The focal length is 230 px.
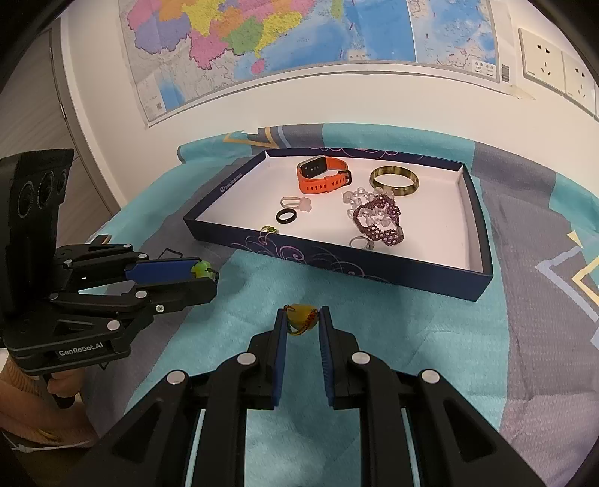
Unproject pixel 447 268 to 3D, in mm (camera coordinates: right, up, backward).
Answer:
(95, -6, -128)

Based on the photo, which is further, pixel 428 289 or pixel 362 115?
pixel 362 115

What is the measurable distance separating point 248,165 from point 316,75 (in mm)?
198

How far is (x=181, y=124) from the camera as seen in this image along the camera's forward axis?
490 millimetres

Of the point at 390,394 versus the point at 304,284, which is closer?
the point at 390,394

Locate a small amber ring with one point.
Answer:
(301, 319)

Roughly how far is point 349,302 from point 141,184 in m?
1.11

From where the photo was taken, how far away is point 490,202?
0.645ft

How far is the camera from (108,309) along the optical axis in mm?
84

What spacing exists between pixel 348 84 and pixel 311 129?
10.6 cm

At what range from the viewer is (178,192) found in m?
0.37

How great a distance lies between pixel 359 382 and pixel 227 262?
6.96 inches

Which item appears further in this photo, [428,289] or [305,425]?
[428,289]

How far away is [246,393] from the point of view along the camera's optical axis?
0.216ft

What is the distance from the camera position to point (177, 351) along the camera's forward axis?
0.15m

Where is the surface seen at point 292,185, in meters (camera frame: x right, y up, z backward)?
(-0.012, 0.096, -0.289)

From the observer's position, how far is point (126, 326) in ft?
0.27

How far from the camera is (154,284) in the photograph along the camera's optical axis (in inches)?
4.44
